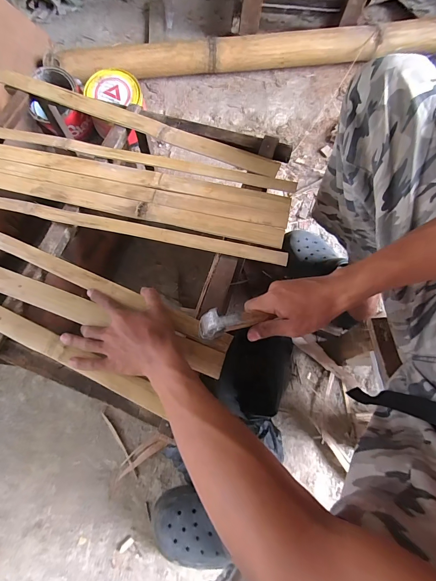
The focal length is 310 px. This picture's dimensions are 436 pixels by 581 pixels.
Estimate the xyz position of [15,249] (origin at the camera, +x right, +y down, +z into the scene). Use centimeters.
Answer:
(-35.0, -7.6, 49.7)

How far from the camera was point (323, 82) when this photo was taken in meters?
0.94

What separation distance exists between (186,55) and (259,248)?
0.74 meters

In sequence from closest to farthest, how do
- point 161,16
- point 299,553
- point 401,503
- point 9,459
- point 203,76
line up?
point 299,553
point 401,503
point 9,459
point 203,76
point 161,16

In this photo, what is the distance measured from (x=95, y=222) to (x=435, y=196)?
50.4cm

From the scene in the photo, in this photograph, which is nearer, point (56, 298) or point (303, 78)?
point (56, 298)

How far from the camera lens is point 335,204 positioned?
0.60 m

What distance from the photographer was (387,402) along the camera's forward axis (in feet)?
1.45

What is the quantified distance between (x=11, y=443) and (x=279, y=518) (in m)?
0.69

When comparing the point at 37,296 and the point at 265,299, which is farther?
the point at 37,296

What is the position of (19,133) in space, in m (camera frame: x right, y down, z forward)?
(-0.403, -0.322, 0.557)

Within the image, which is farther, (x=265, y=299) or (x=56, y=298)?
(x=56, y=298)

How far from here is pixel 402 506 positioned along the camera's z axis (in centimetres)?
31.3

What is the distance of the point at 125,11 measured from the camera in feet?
3.38

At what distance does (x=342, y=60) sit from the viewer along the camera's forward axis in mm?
924

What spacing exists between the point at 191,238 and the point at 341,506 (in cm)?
37.5

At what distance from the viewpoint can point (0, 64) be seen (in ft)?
2.48

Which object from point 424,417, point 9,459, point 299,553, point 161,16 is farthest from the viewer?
point 161,16

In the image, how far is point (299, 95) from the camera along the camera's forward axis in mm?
908

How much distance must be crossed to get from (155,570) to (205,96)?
1172 millimetres

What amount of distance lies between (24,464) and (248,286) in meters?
0.61

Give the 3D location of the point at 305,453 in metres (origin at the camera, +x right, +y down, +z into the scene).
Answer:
(0.172, 0.318, 0.674)

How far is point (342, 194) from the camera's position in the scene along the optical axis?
550mm
